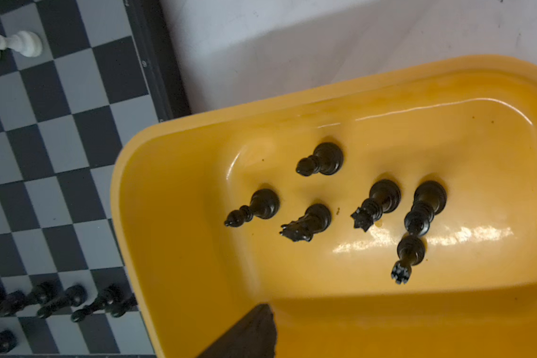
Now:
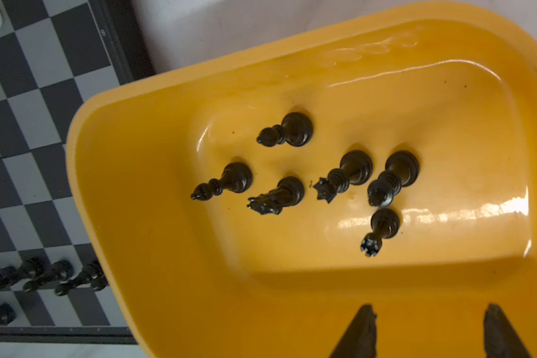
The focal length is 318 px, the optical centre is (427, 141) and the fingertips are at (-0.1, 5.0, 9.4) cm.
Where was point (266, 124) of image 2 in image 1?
[301, 155]
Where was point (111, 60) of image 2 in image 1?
[149, 90]
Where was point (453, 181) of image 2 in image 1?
[478, 210]
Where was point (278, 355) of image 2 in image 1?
out of view
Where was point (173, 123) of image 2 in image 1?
[206, 152]
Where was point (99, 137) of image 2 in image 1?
[142, 168]
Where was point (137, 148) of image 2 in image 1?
[173, 176]
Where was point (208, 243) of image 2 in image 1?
[232, 269]
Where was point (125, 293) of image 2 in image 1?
[156, 320]
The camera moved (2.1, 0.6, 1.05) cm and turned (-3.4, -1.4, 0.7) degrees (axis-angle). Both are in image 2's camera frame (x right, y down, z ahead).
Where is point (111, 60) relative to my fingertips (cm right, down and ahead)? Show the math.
Match in image 1: (149, 90)
Lens distortion: small
Without the rotation = (149, 90) rotated by (3.4, 1.4, -0.7) degrees = (159, 75)
Shift in x = 159 - 111 = 48 px
Pixels from centre = 159 - 427 = -268 px
Depth = (focal length * move right - pixels from centre * move ahead) / shift = (318 * 2.1 - (-268) * 1.05) / 48 = (667.8 - (-281.4)) / 48 = 949.2 / 48 = 19.8 cm
Right of the camera ~ -19.7 cm
Down from the camera ~ -4.7 cm
Offset = (right, down, depth) - fingertips = (-19.7, -4.7, 19.8) - (-0.1, 5.0, 9.4) = (-19.6, -9.7, 10.4) cm
If I closed now, would that point be between the fingertips? no
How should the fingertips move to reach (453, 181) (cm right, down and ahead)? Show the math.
Match in image 1: (478, 210)
Lens distortion: small
Without the rotation = (478, 210) rotated by (3.4, 1.4, -0.7) degrees = (486, 190)
Shift in x = 486 - 453 = 33 px
Pixels from centre = 486 - 427 = 59 px
Depth = (focal length * move right - pixels from centre * move ahead) / shift = (318 * 2.1 - 59 * 1.05) / 33 = (667.8 - 61.95) / 33 = 605.85 / 33 = 18.4 cm
Right of the camera = (x - centre x) * depth / focal length = (453 - 427) * 18.4 / 318 = 1.5 cm
Down from the camera = (y - centre y) * depth / focal length = (181 - 141) * 18.4 / 318 = 2.3 cm
Offset = (right, down, depth) - fingertips = (1.5, 2.3, 18.4) - (-0.1, 5.0, 9.4) = (1.6, -2.7, 9.0) cm
If I closed now, would that point be between the fingertips? no
